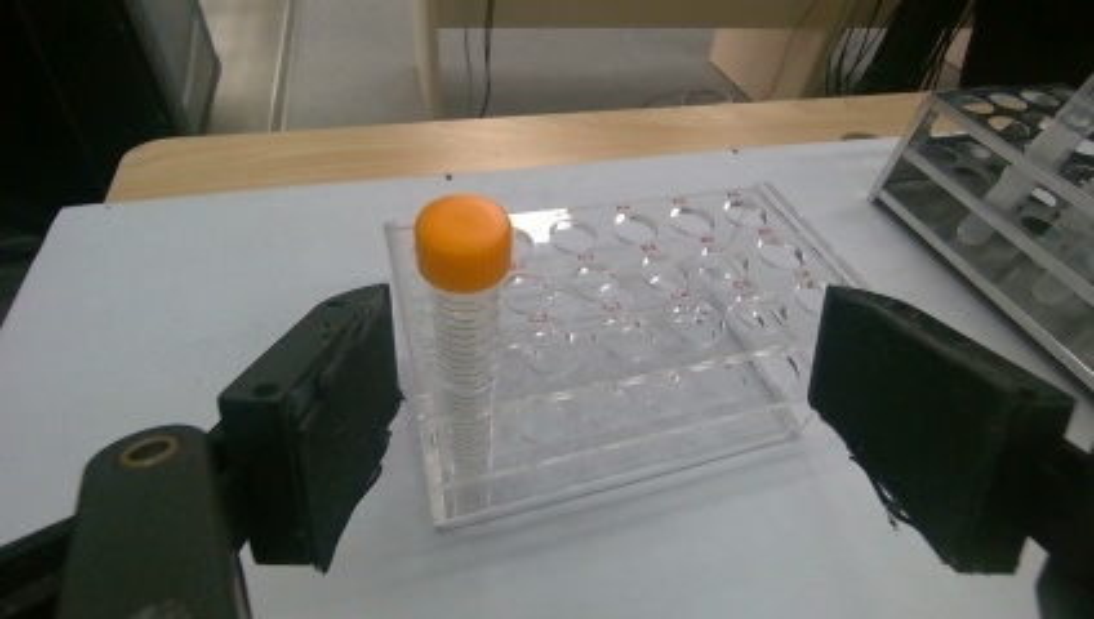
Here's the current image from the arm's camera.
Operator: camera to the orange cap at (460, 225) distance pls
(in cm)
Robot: Roughly 11.7 centimetres from the viewpoint.
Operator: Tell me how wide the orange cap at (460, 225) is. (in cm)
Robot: About 1.9 centimetres, judging by the image.
